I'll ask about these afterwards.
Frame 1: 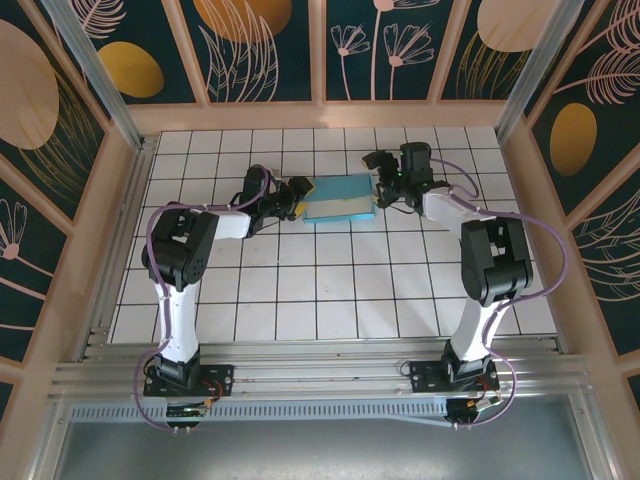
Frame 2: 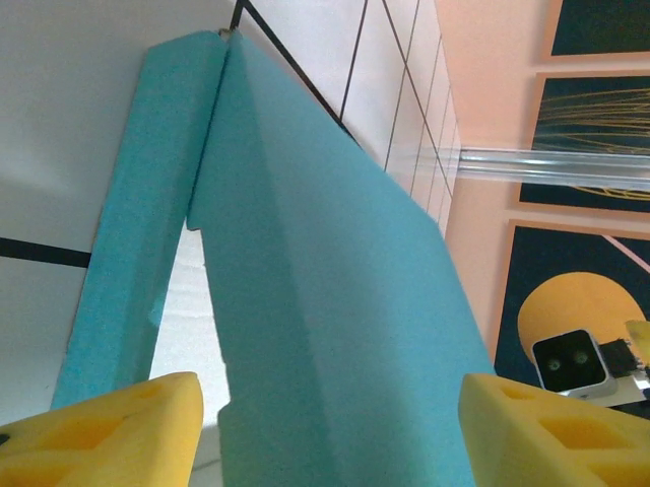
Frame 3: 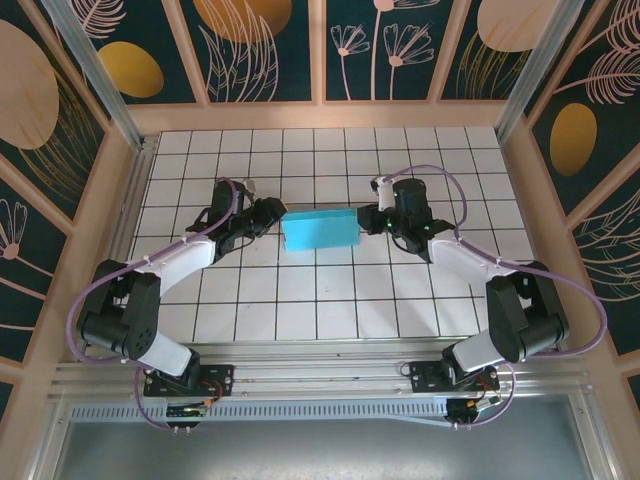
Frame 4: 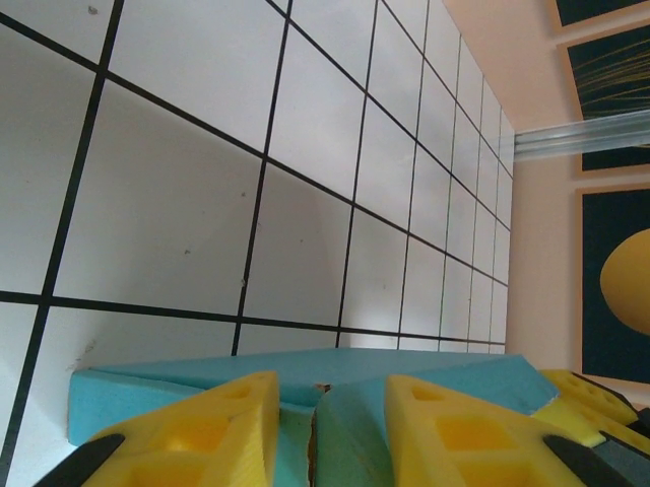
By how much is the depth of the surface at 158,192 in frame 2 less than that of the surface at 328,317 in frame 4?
7.8 inches.
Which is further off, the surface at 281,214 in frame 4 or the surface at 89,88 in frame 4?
The surface at 281,214 in frame 4.
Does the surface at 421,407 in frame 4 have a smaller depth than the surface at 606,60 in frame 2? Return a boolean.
True
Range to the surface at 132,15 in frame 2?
4.1 inches.
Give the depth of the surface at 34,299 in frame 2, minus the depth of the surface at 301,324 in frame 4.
-7.2 inches.
